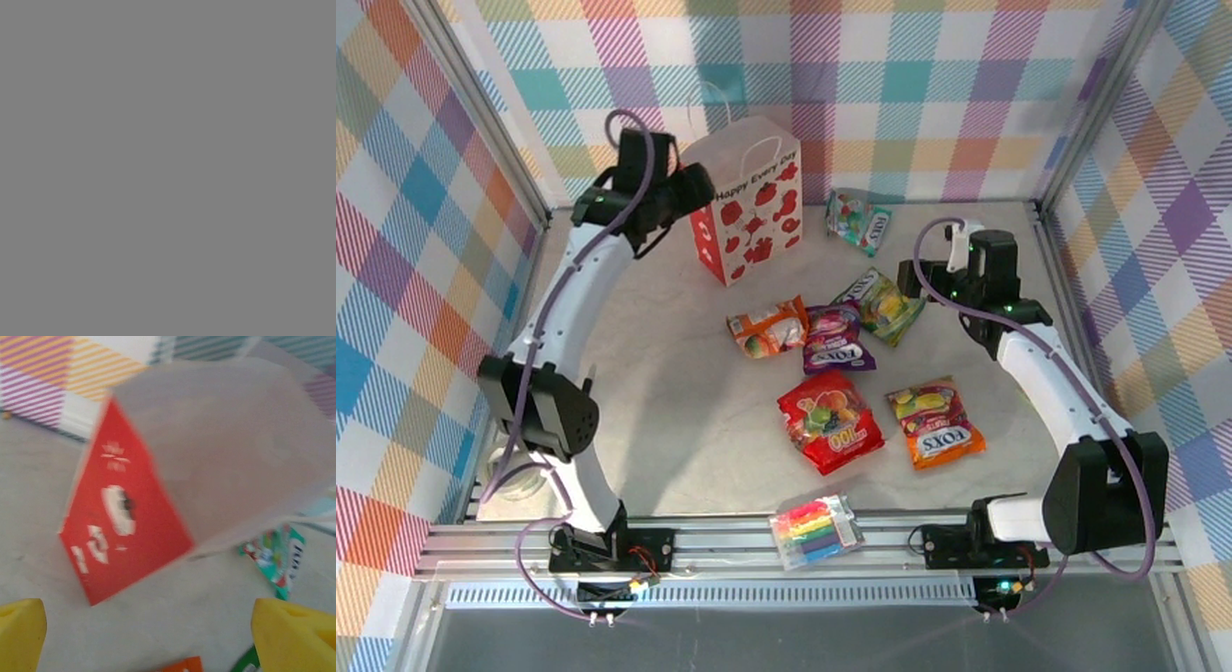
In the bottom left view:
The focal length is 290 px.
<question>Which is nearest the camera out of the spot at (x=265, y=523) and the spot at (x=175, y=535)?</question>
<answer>the spot at (x=175, y=535)</answer>
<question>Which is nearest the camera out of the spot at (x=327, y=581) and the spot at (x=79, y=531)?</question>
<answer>the spot at (x=79, y=531)</answer>
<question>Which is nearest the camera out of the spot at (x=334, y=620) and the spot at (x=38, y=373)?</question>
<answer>the spot at (x=334, y=620)</answer>
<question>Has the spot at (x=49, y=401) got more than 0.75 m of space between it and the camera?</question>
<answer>nope</answer>
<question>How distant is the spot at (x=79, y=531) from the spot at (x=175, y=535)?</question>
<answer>approximately 0.171 m</answer>
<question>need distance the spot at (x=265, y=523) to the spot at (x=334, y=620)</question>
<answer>approximately 0.119 m</answer>
